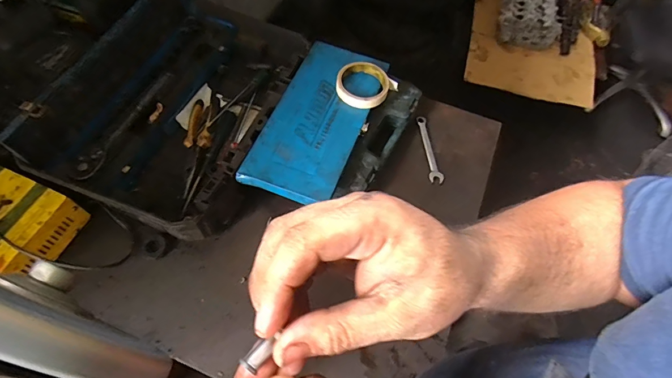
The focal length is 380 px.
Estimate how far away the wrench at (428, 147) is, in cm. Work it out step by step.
Opposite edges: (417, 117), (438, 184)
True span across the view ≈ 13.5 cm
Span in the image = √((438 − 417)² + (184 − 117)²) = 70 px
Depth = focal length × true span / span in the image = 380 × 13.5 / 70 = 73.3 cm
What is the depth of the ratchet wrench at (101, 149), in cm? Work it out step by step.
Opposite edges: (72, 178), (174, 76)
True span across the view ≈ 24.1 cm
Span in the image = √((174 − 72)² + (178 − 76)²) = 144 px
Depth = focal length × true span / span in the image = 380 × 24.1 / 144 = 63.6 cm
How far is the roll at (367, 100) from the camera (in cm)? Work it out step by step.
Opposite edges: (335, 85), (397, 85)
True span across the view ≈ 10.8 cm
Span in the image = 397 − 335 = 62 px
Depth = focal length × true span / span in the image = 380 × 10.8 / 62 = 66.2 cm
